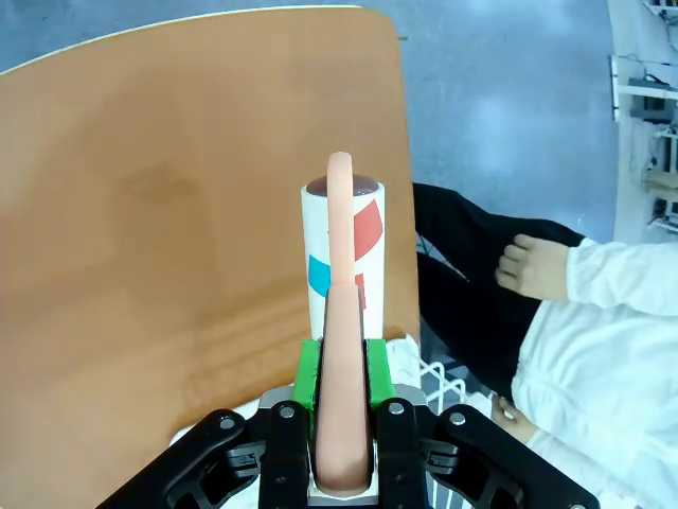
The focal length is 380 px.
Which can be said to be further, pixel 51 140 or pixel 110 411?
pixel 110 411

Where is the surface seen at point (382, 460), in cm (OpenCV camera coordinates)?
(1.1, 4.9, 8.5)

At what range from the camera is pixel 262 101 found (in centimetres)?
29.7

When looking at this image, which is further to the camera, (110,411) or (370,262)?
(110,411)

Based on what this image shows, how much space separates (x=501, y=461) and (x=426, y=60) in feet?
4.705

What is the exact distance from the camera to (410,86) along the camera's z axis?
1262mm

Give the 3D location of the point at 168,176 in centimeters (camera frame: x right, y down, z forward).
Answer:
(-13.5, -6.7, 28.0)

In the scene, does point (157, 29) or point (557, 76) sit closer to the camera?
point (157, 29)

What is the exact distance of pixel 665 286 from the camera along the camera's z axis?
1.262ft

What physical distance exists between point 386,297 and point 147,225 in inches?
10.28

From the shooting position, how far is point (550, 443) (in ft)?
2.067

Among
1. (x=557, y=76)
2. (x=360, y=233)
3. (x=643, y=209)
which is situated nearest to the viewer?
(x=360, y=233)

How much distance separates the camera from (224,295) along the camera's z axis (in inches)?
13.14

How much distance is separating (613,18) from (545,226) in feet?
7.770

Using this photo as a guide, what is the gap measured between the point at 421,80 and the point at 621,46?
1.917 metres

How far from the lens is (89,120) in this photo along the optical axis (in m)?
0.234

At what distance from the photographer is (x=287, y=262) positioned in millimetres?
355

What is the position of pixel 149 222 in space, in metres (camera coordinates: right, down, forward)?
(-0.152, -0.031, 0.283)

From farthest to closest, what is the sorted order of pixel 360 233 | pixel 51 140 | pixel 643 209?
pixel 643 209
pixel 51 140
pixel 360 233

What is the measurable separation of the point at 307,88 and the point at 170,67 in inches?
4.73

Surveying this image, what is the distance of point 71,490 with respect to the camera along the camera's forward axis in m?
0.298

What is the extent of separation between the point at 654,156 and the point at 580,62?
66.18 inches

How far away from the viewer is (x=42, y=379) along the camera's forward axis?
0.263m
